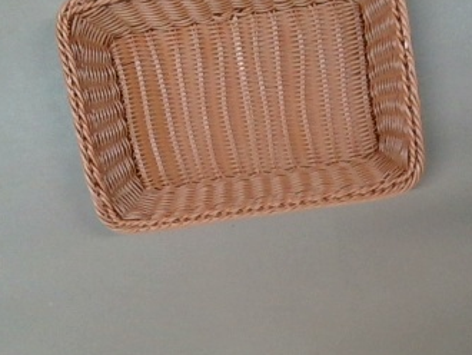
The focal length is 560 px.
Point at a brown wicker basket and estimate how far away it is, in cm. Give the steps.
Location: (249, 89)
Opposite edges: (74, 118), (412, 66)
Size in pixels = √((412 - 74)² + (118 - 66)²) = 342 px
Actual size ≈ 34.3 cm
Distance from the camera = focal length × actual size / size in pixels = 560 × 34.3 / 342 = 56.2 cm
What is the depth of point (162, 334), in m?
0.661
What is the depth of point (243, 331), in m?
0.660
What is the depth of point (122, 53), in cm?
60.2
